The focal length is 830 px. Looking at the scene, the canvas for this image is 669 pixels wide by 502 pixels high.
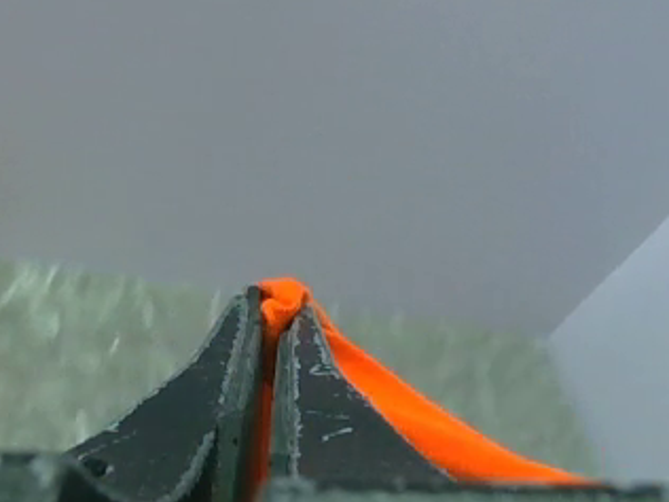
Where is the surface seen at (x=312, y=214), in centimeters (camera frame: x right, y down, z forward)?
(-2.4, -3.8, 87.4)

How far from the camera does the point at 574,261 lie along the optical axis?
3.500ft

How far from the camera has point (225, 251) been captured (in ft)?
2.874

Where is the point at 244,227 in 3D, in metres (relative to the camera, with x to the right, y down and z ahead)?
(-0.094, -0.025, 0.860)

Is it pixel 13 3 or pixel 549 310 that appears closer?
pixel 13 3

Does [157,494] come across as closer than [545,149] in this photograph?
Yes

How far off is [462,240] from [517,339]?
22.9 cm

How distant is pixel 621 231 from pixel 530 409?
250 millimetres

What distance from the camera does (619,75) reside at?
84.7 centimetres

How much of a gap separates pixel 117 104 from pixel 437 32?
0.958ft

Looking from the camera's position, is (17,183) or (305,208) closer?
(17,183)

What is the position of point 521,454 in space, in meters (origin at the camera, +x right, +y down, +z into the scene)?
(0.218, 0.236, 0.979)

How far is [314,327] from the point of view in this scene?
129mm

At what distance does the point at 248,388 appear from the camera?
0.104 m

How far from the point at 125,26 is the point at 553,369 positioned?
30.07 inches

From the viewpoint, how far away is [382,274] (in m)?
0.979

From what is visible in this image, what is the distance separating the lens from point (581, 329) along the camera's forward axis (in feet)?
3.715

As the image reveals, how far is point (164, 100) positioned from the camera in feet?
2.357

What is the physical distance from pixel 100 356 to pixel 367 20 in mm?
392

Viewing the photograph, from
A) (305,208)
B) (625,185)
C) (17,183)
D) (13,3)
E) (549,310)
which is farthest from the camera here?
(549,310)

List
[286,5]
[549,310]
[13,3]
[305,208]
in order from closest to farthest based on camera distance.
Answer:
[13,3] → [286,5] → [305,208] → [549,310]

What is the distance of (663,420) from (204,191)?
615 millimetres

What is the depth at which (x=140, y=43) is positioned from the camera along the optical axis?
2.203ft
